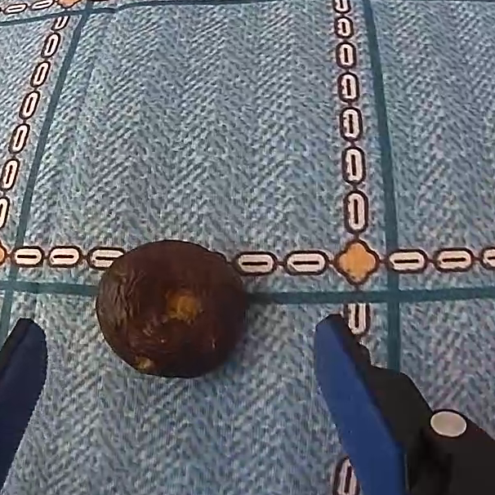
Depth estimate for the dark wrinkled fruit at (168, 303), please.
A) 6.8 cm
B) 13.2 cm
B
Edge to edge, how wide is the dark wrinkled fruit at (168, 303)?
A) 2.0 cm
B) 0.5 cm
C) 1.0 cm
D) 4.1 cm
D
